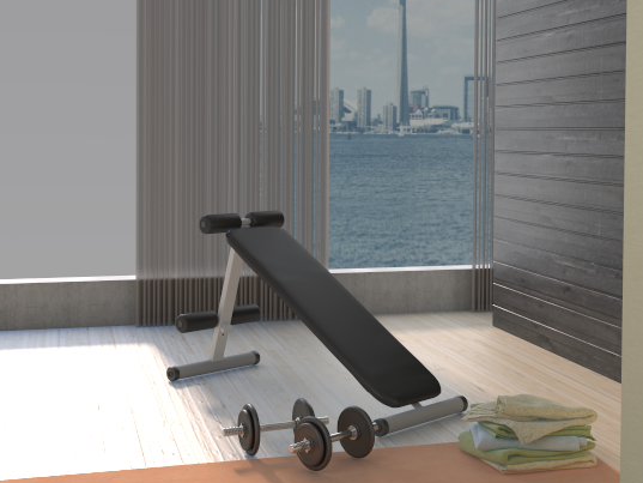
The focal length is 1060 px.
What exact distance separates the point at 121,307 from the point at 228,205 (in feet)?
2.72

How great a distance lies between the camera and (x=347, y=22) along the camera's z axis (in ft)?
118

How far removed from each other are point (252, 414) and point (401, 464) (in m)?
0.53

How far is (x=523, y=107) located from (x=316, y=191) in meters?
1.36

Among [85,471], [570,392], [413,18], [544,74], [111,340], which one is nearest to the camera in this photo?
[85,471]

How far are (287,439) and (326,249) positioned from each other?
2.52 meters

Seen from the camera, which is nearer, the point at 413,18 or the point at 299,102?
the point at 299,102

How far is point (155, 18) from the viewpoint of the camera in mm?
5971

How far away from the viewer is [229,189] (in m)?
6.17

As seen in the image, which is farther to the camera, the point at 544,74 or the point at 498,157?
the point at 498,157

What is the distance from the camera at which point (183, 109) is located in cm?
609

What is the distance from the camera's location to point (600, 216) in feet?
15.9

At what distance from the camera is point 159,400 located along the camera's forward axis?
4479 mm

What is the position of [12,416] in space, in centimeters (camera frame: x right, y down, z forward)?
(-119, 67, 426)

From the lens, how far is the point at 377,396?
401 centimetres

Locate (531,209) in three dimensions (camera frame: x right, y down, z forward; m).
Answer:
(1.11, -0.17, 5.58)

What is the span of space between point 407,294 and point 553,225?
146 centimetres

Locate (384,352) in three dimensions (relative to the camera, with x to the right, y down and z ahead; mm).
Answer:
(253, 439, 4247)

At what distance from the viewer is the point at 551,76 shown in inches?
208

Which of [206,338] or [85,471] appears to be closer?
[85,471]

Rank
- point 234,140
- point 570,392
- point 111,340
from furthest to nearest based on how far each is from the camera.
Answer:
point 234,140
point 111,340
point 570,392

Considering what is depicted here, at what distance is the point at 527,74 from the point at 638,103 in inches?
111

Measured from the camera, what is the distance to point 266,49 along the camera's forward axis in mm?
6138
